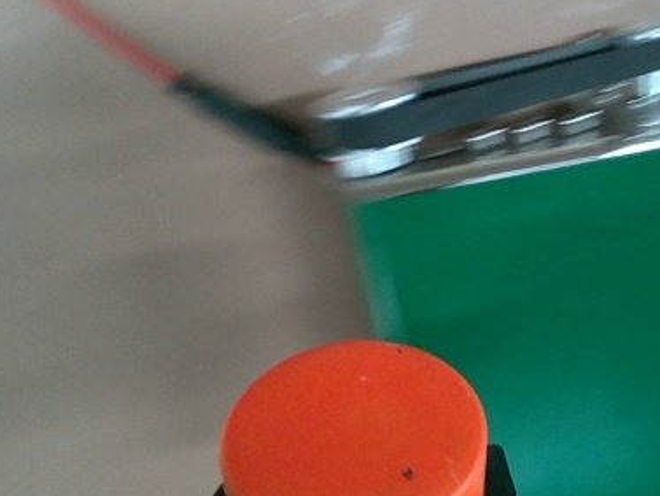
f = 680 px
Operator: How far does the spot at (224, 135) sit from the spot at (438, 339) (mm)? Digits only.
Robot: 110
Operator: How far does the spot at (2, 351) sit from the spot at (41, 144) (mm)? Digits only.
Robot: 92
Operator: How far does the spot at (305, 79) sit from the spot at (585, 451) (mm)? Digits only.
Robot: 168
